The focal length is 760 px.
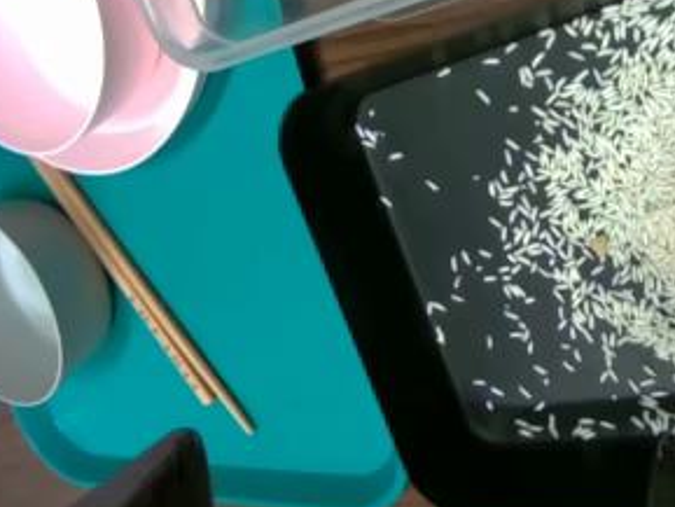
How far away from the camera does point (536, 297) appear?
30.3cm

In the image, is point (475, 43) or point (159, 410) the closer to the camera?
point (475, 43)

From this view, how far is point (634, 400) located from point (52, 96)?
0.318 metres

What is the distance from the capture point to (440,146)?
300 millimetres

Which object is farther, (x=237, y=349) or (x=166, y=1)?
(x=237, y=349)

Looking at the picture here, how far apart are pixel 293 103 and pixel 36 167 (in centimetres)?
21.7

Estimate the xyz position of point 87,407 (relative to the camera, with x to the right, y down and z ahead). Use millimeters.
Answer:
(-156, 97, 509)

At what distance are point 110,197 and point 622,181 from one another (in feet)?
0.900

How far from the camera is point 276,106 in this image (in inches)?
13.35

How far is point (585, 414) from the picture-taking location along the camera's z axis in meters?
0.312

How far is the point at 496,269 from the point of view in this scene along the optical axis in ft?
1.011

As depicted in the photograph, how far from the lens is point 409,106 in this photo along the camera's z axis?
301 mm

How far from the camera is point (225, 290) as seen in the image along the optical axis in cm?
40.1

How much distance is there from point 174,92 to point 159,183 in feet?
0.201

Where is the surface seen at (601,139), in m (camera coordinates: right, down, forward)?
(0.095, -0.041, 0.263)

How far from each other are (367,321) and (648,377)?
0.115 meters

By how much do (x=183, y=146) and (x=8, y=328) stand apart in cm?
18.2

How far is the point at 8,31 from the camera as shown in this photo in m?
0.403

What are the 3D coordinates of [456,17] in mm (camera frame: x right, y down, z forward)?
(45, -89, 277)

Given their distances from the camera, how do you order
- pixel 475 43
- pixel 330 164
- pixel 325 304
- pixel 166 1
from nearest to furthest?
pixel 166 1 < pixel 475 43 < pixel 330 164 < pixel 325 304

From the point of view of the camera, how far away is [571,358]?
305 mm

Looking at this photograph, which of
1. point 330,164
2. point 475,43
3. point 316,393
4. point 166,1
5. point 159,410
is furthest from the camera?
point 159,410
